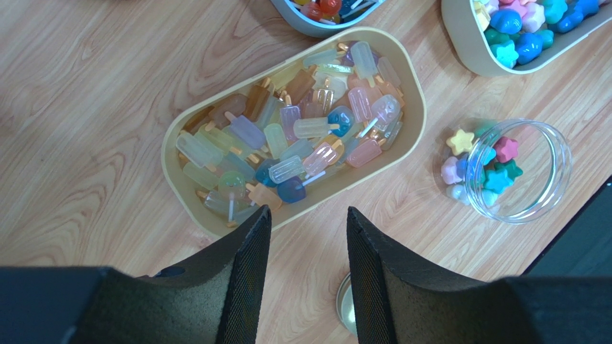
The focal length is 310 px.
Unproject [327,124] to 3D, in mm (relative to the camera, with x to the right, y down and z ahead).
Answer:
(14, -39, 244)

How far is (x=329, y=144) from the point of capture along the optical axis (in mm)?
247

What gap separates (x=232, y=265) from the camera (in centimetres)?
7.9

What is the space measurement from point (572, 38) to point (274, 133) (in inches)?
9.96

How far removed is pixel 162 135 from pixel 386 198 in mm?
200

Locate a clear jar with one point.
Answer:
[517,172]

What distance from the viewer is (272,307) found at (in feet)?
0.95

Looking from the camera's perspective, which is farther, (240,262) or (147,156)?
(147,156)

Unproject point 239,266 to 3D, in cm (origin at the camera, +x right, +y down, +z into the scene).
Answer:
(-1.8, 2.4, 8.1)

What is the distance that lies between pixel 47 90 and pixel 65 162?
5.3 centimetres

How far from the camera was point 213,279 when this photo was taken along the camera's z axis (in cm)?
6.6

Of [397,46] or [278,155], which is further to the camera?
[278,155]

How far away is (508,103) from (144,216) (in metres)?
0.34

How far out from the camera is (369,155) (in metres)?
0.26

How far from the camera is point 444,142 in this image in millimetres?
288

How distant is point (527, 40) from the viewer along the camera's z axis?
0.818 ft

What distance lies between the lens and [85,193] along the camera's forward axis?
0.24 m

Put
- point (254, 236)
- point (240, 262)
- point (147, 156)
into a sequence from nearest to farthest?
point (240, 262)
point (254, 236)
point (147, 156)
